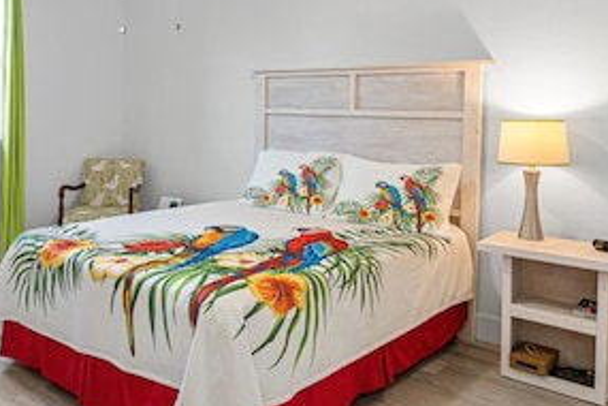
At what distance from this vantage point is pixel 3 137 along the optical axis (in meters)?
4.49

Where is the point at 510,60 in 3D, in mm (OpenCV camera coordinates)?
(1109, -801, 3639)

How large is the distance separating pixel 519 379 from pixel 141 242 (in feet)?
6.34

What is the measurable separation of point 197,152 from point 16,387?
2.53 meters

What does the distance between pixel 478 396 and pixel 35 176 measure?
3473mm

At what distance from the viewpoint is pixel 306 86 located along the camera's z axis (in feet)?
14.2

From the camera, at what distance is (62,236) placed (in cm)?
301

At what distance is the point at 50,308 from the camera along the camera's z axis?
2.77m

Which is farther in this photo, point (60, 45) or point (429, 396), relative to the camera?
point (60, 45)

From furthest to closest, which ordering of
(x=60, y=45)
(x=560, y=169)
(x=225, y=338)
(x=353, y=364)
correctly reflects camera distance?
(x=60, y=45) → (x=560, y=169) → (x=353, y=364) → (x=225, y=338)

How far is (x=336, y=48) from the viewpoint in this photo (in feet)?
13.9

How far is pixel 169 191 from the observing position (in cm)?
521

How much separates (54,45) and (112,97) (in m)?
0.74

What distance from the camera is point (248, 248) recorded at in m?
2.96

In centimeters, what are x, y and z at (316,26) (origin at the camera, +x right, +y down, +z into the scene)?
(7, -121, 429)

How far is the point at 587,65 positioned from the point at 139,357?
103 inches

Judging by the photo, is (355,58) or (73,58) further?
(73,58)

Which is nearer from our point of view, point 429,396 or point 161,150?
point 429,396

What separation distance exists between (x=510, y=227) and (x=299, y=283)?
1649 mm

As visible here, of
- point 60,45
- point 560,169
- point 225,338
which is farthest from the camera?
point 60,45

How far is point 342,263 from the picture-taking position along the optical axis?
282 centimetres

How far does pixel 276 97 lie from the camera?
447cm

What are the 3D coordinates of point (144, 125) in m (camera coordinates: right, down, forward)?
(-1.41, -0.68, 5.33)
